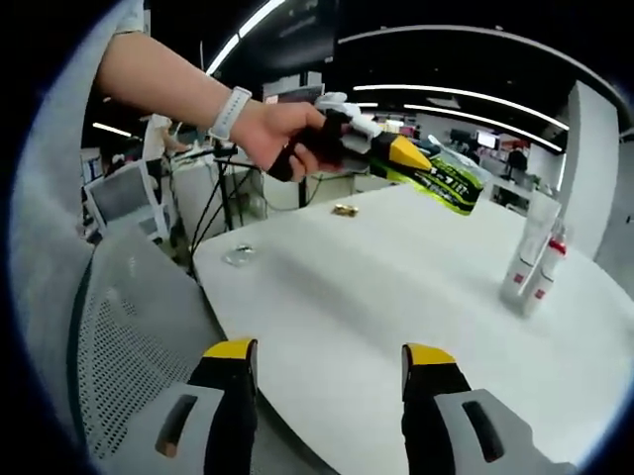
For the log: distance between point [395, 119] and point [275, 343], in inches?
=> approximately 251.9 inches
i need the depth for point [395, 119]
Answer in inches.
=> approximately 196.3 inches
What's the camera's distance to the desk at [396, 287], in inches?
=> approximately 11.7 inches
How far do you reckon point [451, 200] is from the desk at [396, 287], in inches?
=> approximately 6.3 inches
